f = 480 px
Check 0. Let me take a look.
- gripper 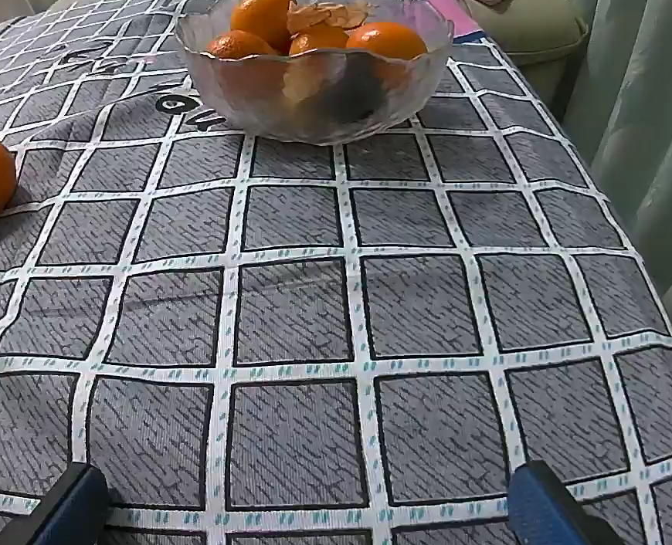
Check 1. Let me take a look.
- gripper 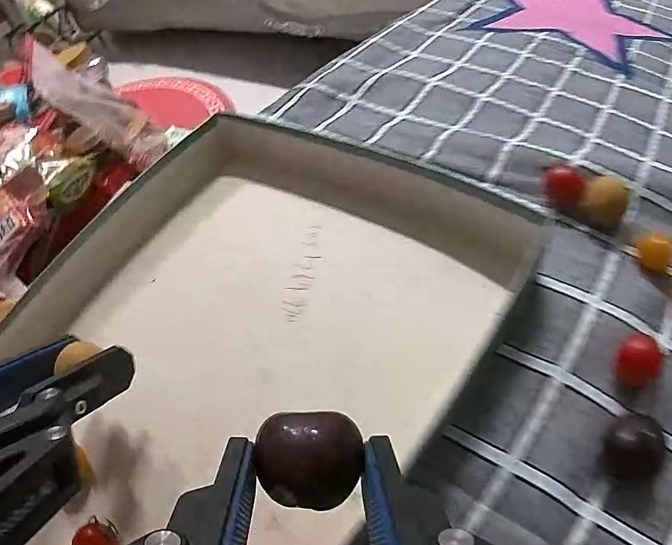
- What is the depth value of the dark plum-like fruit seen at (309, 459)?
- roughly 10.7 cm
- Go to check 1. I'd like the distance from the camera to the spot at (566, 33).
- roughly 35.5 cm
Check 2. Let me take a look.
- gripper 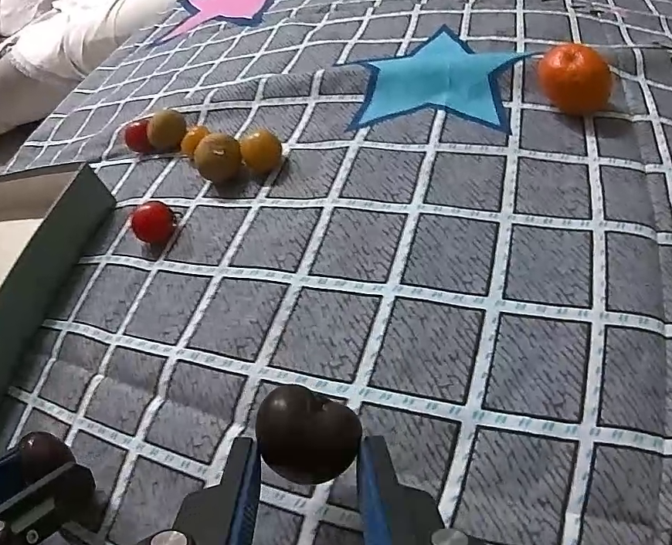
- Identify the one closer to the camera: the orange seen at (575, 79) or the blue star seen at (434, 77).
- the orange
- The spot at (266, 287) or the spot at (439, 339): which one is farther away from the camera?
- the spot at (266, 287)
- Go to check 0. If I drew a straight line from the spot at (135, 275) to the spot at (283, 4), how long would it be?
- roughly 15.6 cm
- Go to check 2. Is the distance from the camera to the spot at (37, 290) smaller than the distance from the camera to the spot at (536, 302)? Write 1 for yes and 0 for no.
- 0
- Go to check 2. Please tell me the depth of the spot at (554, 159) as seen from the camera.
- roughly 20.2 cm
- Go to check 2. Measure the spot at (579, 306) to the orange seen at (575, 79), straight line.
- roughly 12.0 cm
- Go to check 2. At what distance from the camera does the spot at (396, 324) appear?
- roughly 17.0 cm
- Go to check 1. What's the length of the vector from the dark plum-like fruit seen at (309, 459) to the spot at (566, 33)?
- roughly 42.2 cm
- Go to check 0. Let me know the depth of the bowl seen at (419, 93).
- roughly 18.8 cm
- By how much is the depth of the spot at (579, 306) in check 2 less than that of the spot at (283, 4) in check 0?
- 5.6 cm
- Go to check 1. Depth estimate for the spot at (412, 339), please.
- roughly 19.9 cm
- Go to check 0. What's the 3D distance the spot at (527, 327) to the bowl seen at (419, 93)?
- roughly 10.6 cm
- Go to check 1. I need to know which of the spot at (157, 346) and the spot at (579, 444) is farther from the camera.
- the spot at (157, 346)
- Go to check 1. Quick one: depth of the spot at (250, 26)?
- roughly 143.9 cm
